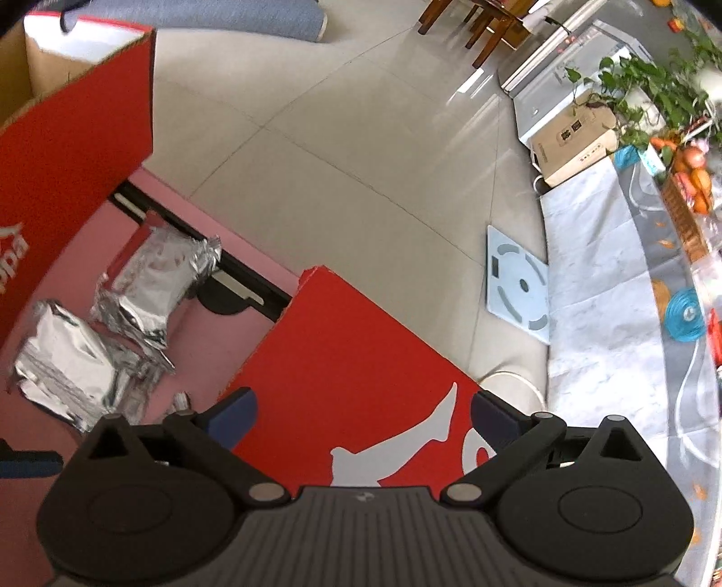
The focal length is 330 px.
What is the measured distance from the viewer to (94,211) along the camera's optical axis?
0.183 metres

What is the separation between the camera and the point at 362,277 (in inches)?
23.64

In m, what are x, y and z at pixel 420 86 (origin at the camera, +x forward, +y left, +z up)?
(1.012, -0.208, 0.816)

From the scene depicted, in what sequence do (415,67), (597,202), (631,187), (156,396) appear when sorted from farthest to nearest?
(415,67) > (597,202) > (631,187) > (156,396)

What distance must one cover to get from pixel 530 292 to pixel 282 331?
77.8cm

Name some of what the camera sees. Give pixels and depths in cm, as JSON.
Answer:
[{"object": "bathroom scale", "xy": [519, 285], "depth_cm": 77.9}]

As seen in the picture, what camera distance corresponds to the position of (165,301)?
16.6 centimetres

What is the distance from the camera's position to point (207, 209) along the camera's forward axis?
514mm

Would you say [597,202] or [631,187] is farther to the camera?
[597,202]

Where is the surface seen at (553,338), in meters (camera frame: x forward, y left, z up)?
(0.746, -0.477, -0.066)

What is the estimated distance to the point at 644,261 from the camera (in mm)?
566

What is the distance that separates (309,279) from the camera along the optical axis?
197mm

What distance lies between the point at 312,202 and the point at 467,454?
0.537m

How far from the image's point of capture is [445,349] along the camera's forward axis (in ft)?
2.054

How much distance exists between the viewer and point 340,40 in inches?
36.62

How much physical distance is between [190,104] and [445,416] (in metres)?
0.769

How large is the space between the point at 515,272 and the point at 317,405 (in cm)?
75.4

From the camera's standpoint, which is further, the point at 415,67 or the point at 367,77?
the point at 415,67
